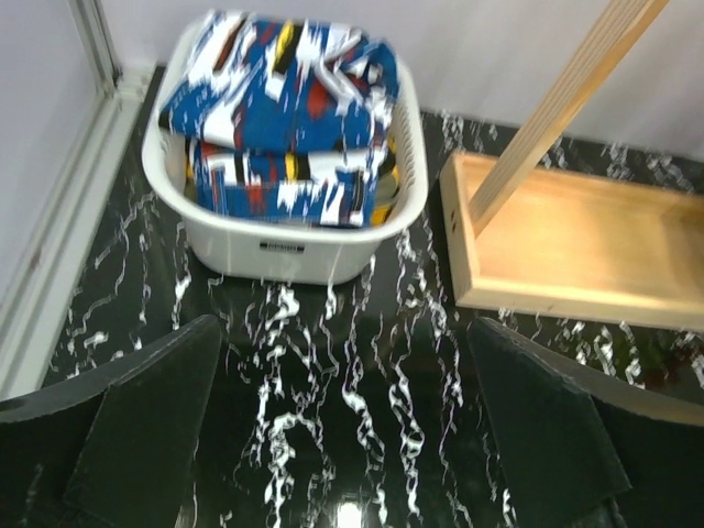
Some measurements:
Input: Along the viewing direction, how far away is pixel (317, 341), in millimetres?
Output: 507
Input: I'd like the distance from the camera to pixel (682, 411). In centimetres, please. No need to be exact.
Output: 7
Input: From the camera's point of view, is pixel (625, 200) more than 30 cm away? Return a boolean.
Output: true
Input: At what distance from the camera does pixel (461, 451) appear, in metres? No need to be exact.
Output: 0.48
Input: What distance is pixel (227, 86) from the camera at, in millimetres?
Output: 459
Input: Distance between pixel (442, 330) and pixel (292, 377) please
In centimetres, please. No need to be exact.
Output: 20
